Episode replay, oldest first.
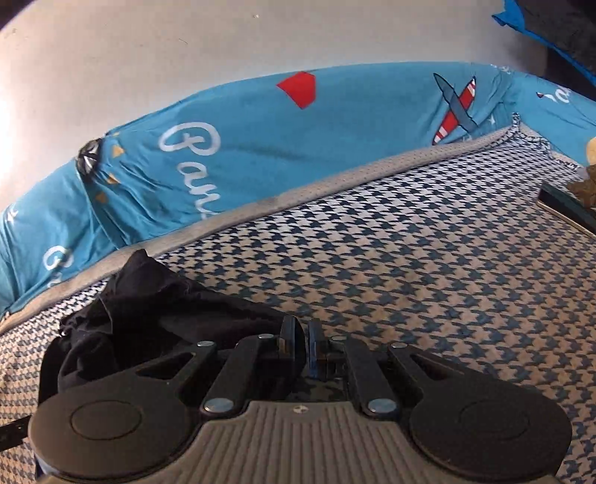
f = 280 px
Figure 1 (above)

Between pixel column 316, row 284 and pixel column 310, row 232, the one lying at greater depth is pixel column 310, row 232.
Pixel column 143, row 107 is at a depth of 341 millimeters.
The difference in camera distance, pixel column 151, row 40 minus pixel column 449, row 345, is 94 millimeters.
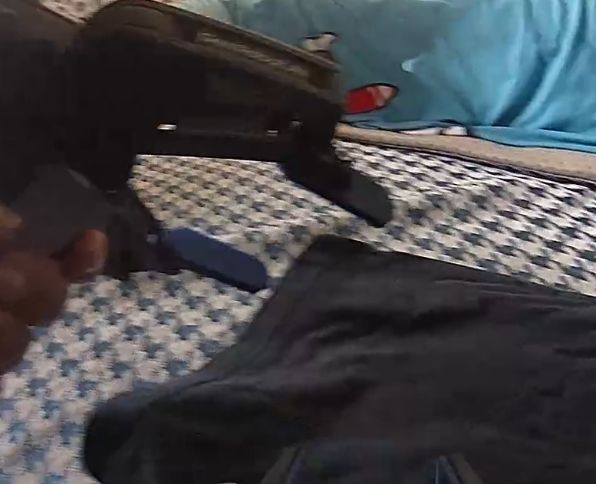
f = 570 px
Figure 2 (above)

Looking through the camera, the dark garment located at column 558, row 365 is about 233 millimeters away.
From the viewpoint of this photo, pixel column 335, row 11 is 625 millimeters away.
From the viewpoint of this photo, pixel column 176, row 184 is 522 millimeters away.
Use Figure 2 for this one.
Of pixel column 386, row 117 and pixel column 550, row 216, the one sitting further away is pixel column 386, row 117.
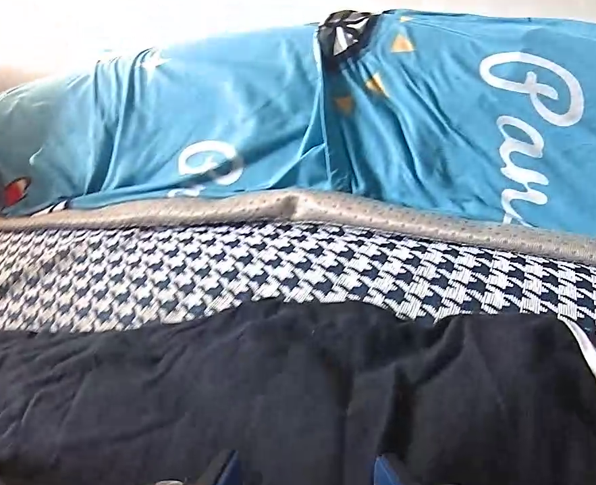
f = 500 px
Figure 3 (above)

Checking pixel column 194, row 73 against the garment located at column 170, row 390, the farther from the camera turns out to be pixel column 194, row 73.
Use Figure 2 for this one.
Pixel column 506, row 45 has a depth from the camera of 488 millimeters.
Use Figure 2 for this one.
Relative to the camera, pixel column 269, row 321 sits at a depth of 294 millimeters.
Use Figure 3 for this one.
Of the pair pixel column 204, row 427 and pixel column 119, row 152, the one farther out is pixel column 119, row 152.
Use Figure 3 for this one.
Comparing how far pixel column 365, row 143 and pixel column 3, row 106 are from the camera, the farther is pixel column 3, row 106.
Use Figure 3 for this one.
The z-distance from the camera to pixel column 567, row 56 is 340 millimeters.
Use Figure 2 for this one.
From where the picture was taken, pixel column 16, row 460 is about 237 millimeters away.
